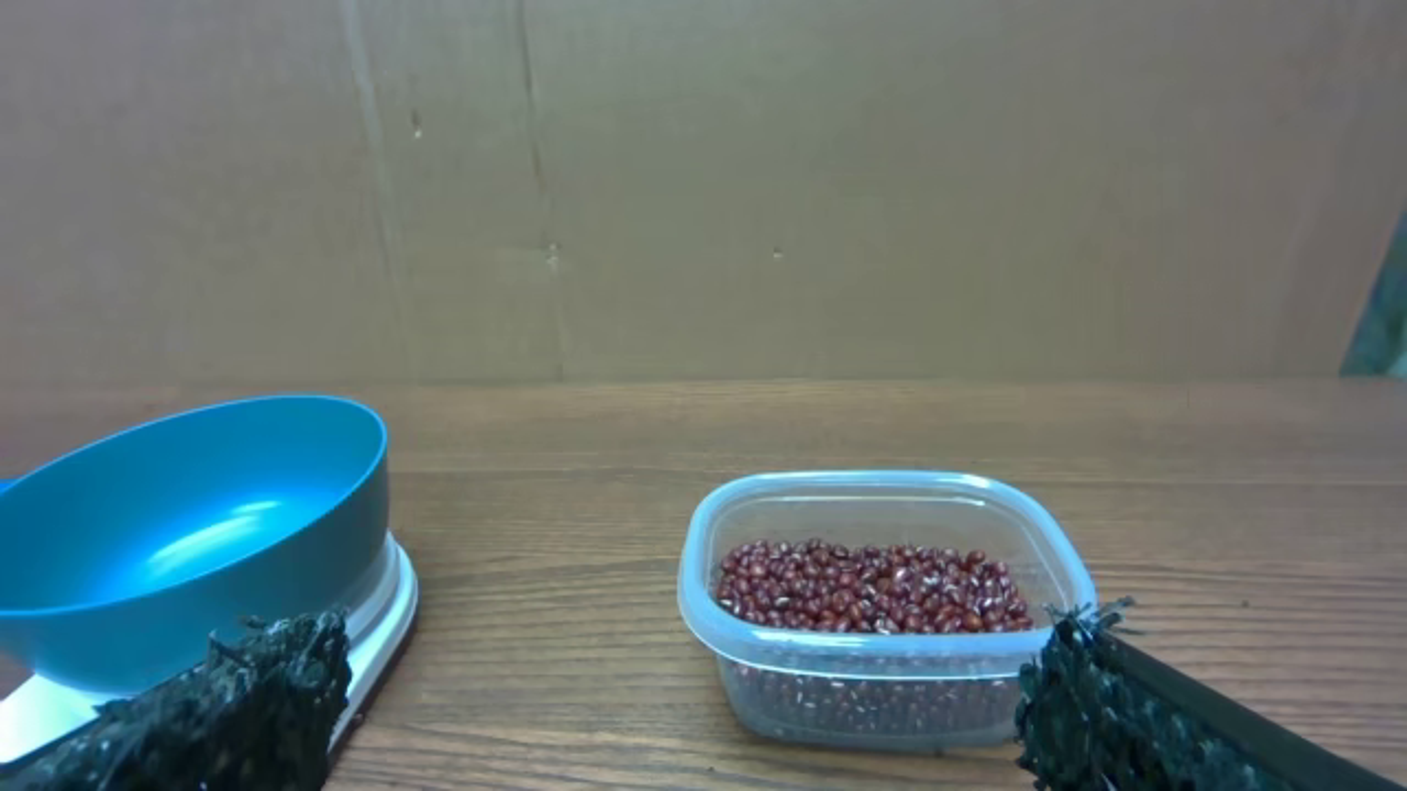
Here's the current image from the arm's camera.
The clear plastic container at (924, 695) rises 0.072 m from the table.
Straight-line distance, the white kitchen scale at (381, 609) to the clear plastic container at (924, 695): 0.248 m.
